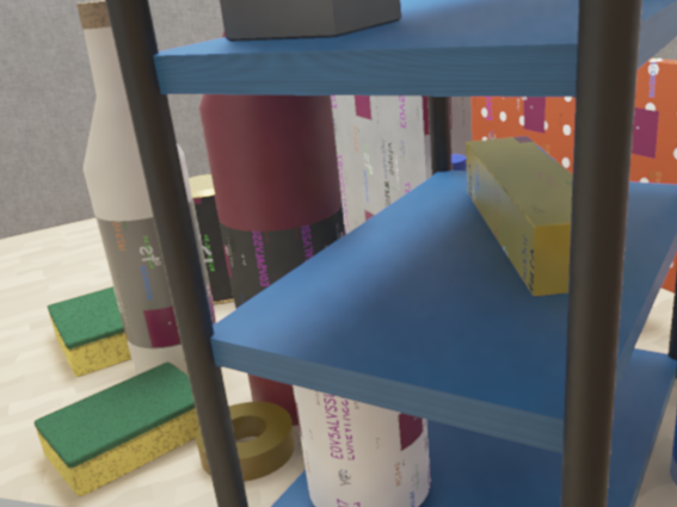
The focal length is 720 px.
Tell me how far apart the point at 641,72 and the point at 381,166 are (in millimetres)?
376

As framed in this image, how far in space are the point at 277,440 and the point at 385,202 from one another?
1.155ft

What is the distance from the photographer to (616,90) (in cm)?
20.5

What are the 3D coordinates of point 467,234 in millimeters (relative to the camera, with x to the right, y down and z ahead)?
(80, -12, 446)

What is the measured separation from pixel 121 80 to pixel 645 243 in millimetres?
372

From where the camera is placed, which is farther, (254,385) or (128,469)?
(254,385)

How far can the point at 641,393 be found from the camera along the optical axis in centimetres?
49.7

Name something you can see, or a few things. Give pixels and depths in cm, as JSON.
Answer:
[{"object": "sponge", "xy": [119, 427], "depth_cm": 49.8}, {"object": "box", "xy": [524, 208], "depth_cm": 36.8}]

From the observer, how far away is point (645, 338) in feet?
1.95

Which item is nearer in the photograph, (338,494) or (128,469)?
(338,494)

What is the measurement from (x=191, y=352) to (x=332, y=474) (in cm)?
10.8

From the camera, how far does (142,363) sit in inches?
23.34

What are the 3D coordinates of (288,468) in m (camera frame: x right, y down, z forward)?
(-0.034, 0.147, 0.485)

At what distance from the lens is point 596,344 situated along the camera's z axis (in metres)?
0.24

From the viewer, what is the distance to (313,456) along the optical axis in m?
0.40

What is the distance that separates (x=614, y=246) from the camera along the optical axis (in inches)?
8.78

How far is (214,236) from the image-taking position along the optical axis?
0.71 metres
